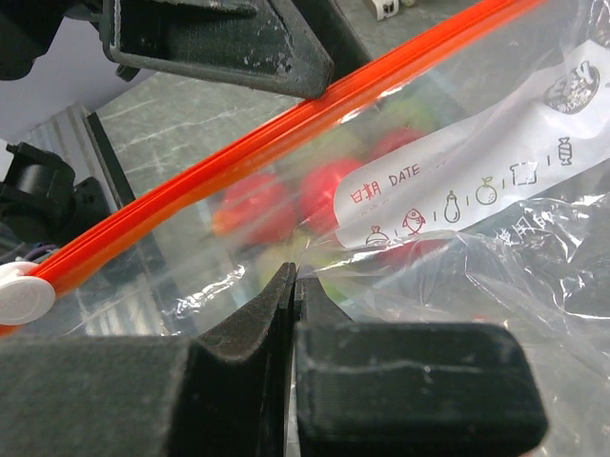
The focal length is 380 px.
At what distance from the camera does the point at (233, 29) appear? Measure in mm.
I'd estimate 122 mm.
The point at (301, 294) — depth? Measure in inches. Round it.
The depth is 4 in.
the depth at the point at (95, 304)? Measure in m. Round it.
The point at (95, 304) sits about 0.45 m away.
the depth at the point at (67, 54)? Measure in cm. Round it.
I'd estimate 59 cm.
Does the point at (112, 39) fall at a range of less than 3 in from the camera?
No
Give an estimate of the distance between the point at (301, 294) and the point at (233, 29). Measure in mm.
I'd say 88 mm.
